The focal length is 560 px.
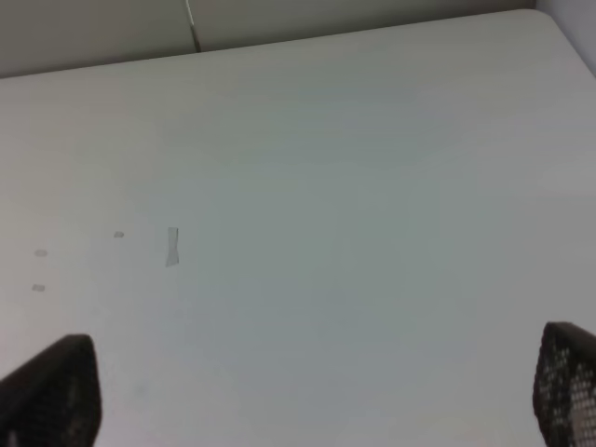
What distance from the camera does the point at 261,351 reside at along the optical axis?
397mm

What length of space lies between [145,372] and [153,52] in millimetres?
387

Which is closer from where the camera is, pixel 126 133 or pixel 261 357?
pixel 261 357

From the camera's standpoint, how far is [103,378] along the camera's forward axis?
1.303 feet

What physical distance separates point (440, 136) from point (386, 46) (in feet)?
0.51

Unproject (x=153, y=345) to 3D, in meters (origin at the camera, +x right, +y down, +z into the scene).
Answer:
(-0.103, 0.087, 0.409)

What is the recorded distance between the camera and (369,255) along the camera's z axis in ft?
1.44

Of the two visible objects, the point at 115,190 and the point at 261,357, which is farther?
the point at 115,190

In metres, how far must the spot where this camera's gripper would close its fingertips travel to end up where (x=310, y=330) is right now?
0.29

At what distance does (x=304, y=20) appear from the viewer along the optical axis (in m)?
0.63

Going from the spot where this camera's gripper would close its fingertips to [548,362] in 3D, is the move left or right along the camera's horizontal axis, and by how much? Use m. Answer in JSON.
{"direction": "right", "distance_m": 0.047}

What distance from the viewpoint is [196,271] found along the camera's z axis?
448 millimetres

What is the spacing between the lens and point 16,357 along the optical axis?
416 millimetres

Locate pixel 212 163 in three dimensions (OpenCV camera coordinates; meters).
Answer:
(-0.078, -0.059, 0.526)

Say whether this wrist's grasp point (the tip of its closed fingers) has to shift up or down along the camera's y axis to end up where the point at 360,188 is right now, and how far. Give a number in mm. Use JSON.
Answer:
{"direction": "up", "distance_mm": 64}

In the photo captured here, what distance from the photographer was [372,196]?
0.48 metres

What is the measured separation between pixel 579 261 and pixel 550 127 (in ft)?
0.49

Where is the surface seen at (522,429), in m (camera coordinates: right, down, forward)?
(0.138, 0.124, 0.346)

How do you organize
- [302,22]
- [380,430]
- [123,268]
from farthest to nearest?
[302,22], [123,268], [380,430]

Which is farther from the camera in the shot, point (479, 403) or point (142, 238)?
point (142, 238)

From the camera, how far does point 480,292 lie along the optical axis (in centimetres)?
40.9

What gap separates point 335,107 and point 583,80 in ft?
0.79

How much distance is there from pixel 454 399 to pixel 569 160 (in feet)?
0.80

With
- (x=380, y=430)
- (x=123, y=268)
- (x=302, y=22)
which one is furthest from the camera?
(x=302, y=22)

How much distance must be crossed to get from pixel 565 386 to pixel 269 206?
386 mm

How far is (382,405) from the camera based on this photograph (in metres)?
0.36

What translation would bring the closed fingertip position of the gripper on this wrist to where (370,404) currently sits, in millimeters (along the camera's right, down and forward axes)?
(43, 84, 245)
